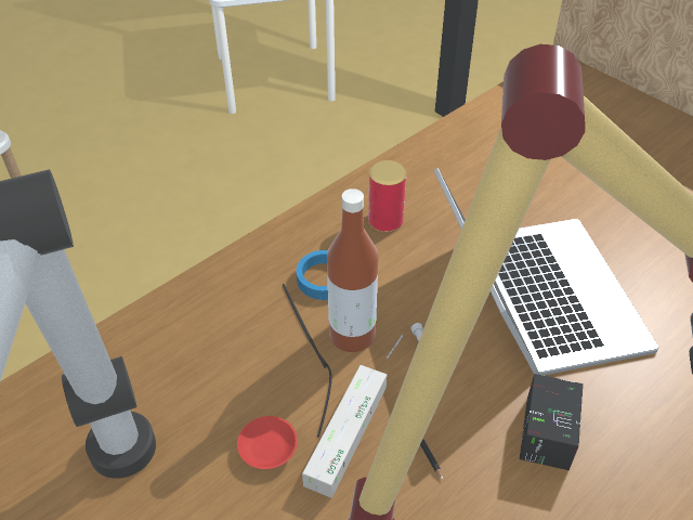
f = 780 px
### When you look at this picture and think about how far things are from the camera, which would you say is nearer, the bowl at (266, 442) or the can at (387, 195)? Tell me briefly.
The bowl is in front.

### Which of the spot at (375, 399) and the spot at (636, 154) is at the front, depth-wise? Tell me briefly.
Closer: the spot at (636, 154)

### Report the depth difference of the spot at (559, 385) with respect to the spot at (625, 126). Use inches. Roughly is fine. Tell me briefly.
About -21 in.

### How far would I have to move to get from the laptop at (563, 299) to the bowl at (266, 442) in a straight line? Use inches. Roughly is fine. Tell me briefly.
22 in

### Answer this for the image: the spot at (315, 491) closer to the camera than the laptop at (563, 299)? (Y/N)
Y

